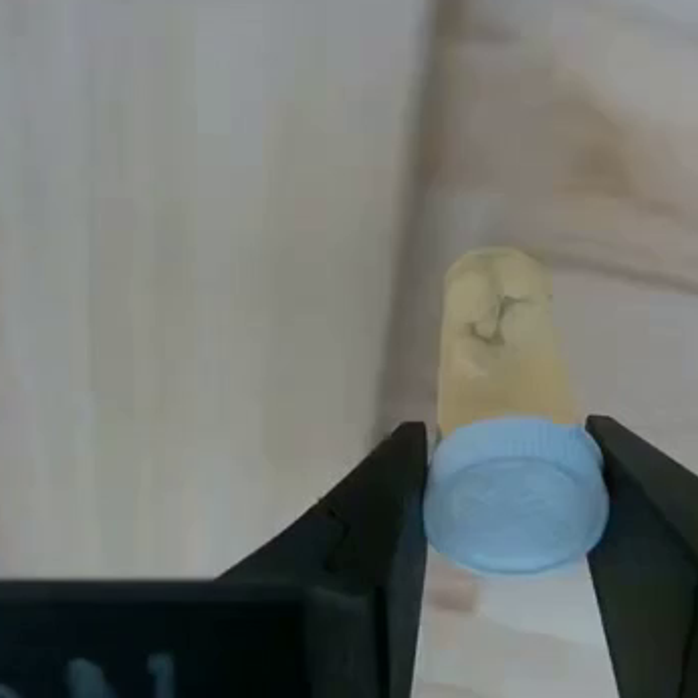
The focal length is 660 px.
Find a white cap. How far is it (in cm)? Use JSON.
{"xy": [515, 499], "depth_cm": 8.4}
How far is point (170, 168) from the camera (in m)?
0.172
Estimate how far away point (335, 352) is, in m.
0.187
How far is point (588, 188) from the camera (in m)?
0.203
